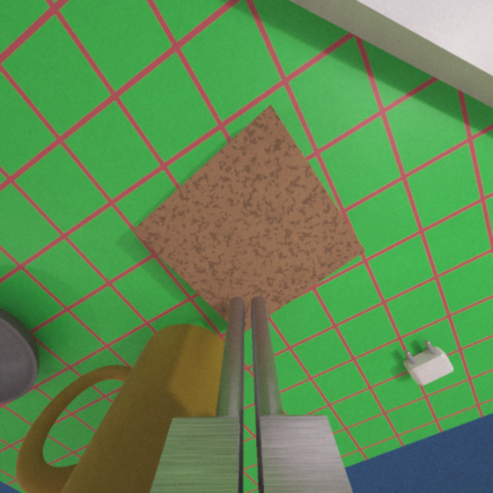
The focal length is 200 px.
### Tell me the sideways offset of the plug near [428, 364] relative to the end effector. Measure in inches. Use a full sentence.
The left/right displacement of the plug near [428, 364] relative to the tool tip is 6.4 inches to the right.

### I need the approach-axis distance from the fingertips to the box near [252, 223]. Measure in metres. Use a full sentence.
The forward offset of the box near [252, 223] from the gripper's fingertips along the tool axis is 0.019 metres.

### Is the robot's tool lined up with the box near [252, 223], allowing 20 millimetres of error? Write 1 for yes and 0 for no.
0

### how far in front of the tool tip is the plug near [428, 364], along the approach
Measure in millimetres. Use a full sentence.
Moving straight along its axis, the tool tip reaches the level of the plug near [428, 364] after 30 millimetres.

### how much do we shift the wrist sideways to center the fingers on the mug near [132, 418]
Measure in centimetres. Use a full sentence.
The lateral offset of the mug near [132, 418] from the gripper fingertips is 6.1 centimetres to the left.

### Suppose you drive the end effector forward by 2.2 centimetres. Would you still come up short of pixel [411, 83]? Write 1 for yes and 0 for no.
1

